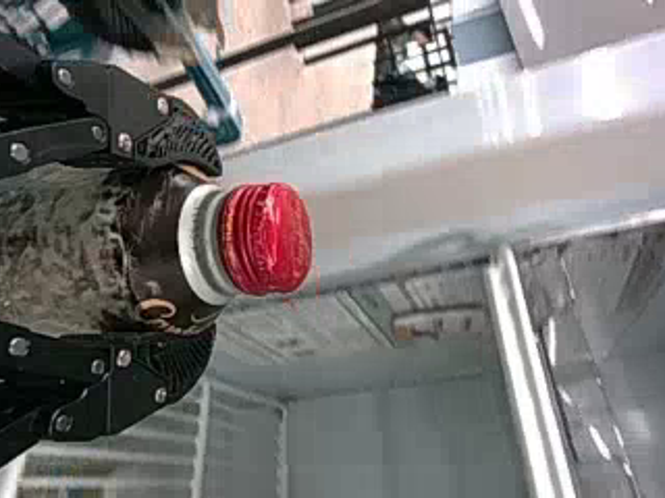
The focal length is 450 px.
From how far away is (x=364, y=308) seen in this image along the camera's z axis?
32.2cm

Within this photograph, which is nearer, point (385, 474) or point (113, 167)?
point (113, 167)

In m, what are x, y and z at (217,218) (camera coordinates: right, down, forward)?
(-0.034, -0.009, 0.137)

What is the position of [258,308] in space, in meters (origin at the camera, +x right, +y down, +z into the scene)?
(-0.050, 0.040, 0.313)

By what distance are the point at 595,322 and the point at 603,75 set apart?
25.5 cm

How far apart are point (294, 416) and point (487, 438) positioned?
0.234m

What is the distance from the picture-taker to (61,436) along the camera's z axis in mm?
110

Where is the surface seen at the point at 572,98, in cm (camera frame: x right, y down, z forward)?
(10.1, -6.3, 18.1)

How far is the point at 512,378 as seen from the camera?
185 mm

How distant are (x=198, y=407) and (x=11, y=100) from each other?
360mm

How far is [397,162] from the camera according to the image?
0.665 ft

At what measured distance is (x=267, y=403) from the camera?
536 mm

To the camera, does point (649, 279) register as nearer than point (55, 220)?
No

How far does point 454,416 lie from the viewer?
1.660 ft

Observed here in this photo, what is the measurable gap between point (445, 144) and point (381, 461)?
0.432m

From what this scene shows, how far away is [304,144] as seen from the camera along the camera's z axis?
22.1cm

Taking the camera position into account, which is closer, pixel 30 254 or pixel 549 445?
pixel 30 254

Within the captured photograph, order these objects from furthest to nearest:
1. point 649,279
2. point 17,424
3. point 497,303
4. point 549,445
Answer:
point 649,279
point 497,303
point 549,445
point 17,424

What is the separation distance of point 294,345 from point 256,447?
0.599 ft

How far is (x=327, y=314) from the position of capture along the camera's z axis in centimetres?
32.8

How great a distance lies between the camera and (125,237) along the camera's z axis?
0.456 ft

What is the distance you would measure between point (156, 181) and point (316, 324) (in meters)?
0.221

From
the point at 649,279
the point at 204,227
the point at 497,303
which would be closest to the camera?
the point at 204,227
